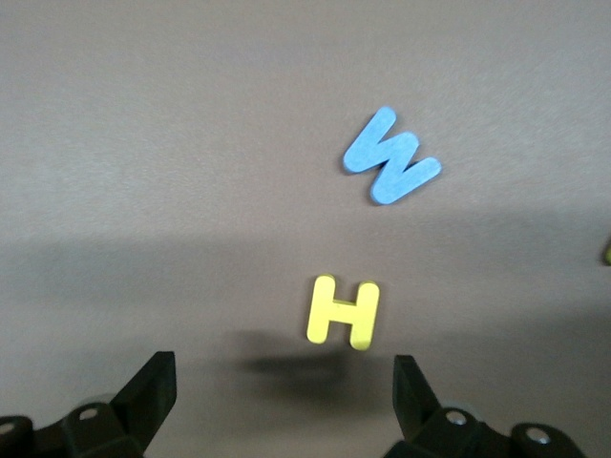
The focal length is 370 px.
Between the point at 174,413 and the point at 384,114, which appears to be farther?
the point at 174,413

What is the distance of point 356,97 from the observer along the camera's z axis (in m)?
0.169

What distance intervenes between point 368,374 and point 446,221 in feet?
0.269

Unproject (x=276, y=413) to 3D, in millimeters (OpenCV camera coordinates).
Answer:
(-16, 89, 182)

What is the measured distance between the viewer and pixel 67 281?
0.181m

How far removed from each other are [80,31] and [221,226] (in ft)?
0.368

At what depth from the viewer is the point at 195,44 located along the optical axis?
170 millimetres

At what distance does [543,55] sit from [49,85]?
22.9 centimetres

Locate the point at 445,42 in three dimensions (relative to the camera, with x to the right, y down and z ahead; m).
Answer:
(0.062, -0.086, 0.166)

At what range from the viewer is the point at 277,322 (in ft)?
0.586

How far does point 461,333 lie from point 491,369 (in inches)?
0.91

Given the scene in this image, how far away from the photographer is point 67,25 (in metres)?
0.171

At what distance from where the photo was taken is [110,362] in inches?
7.22

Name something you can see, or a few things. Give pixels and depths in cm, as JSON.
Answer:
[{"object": "blue W-shaped letter", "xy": [390, 156], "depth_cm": 16.3}]

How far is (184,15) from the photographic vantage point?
0.169m

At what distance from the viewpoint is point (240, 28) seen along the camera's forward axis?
16.8 cm
